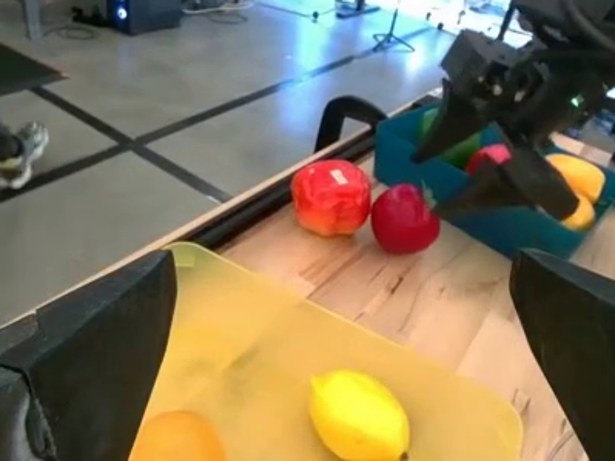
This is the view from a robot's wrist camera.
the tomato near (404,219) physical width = 5.8 centimeters
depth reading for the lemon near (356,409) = 29.8 centimeters
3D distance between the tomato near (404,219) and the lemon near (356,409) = 20.0 centimeters
